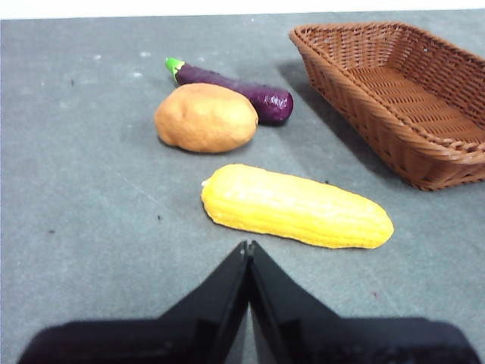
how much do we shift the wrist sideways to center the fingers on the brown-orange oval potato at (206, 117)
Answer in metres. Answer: left 0.035 metres
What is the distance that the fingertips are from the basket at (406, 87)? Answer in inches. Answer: about 16.0 inches
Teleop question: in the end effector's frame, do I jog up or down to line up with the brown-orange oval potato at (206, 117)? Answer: up
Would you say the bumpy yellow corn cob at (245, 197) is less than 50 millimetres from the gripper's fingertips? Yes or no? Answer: no
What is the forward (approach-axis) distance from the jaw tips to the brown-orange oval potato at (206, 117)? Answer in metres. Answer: about 0.173 metres
